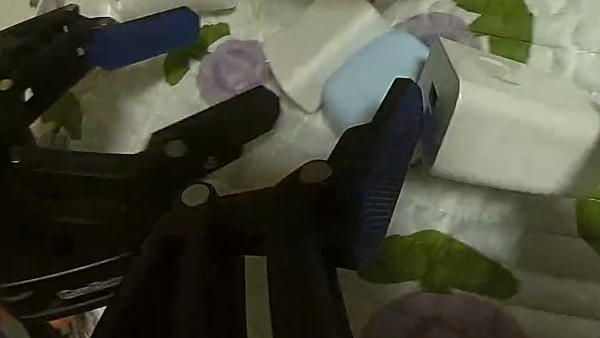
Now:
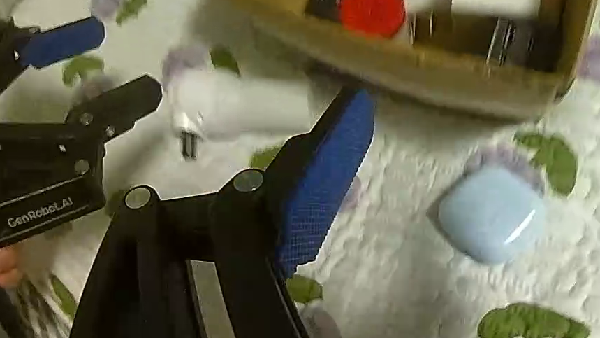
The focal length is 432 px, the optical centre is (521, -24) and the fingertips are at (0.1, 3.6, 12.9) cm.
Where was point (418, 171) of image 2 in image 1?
[320, 40]
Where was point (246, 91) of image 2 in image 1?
out of view
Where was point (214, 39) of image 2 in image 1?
out of view
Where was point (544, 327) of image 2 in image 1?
[453, 271]
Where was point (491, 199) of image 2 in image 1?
[371, 66]
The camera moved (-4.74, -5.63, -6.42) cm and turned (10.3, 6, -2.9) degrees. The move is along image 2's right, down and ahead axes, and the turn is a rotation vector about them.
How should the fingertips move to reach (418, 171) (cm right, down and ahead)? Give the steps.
Match in image 1: (320, 40)
Lens distortion: significant, but it mostly cancels in the depth
Without the rotation = (320, 40) rotated by (-10.3, -6, 2.9) degrees = (246, 116)
Parallax in x = 246 - 418 = -172 px
Pixels from centre = 246 - 521 = -275 px
Depth = (focal length * move right - pixels from centre * move ahead) / parallax = (432 * (-4.74) - (-275) * (-6.42)) / (-172) = (-2047.68 - 1765.5) / (-172) = -3813.18 / (-172) = 22.2 cm
Right of the camera: about -5.8 cm
Down from the camera: about 11.0 cm
From the fingertips = (right, down, depth) - fingertips = (-5.8, 11.0, 22.2) - (0.1, 3.6, 12.9) = (-5.9, 7.4, 9.3) cm
Between the fingers? no
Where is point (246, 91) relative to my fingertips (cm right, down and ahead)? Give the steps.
Match in image 1: out of view, so can't triangulate
Depth: about 21.4 cm
Right of the camera: about -16.4 cm
Down from the camera: about 6.8 cm
From the fingertips = (right, down, depth) - fingertips = (-16.4, 6.8, 21.4) - (0.1, 3.6, 12.9) = (-16.5, 3.2, 8.5) cm
Between the fingers? no
